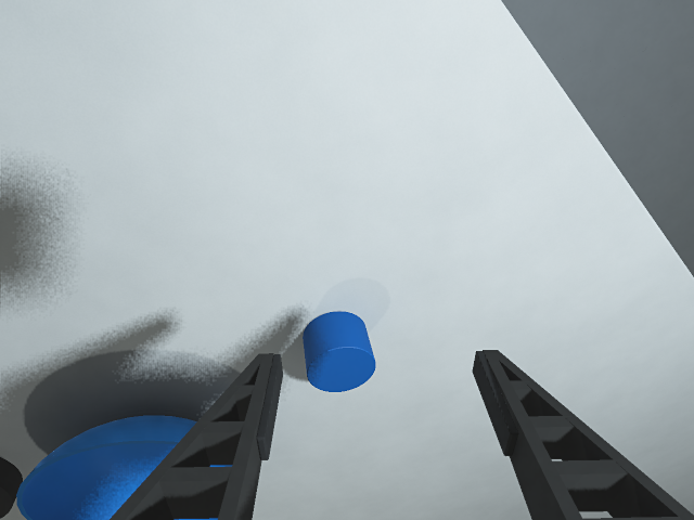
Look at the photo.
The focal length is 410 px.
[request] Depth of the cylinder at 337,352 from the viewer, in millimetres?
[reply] 246 mm.
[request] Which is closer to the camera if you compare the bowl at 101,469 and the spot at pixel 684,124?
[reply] The bowl at 101,469.
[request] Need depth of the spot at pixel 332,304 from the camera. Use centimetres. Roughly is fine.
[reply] 26 cm.
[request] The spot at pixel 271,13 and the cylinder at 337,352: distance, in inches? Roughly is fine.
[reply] 7 in.
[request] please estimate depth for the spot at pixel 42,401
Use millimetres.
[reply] 273 mm.
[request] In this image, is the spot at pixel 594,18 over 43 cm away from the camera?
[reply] Yes.
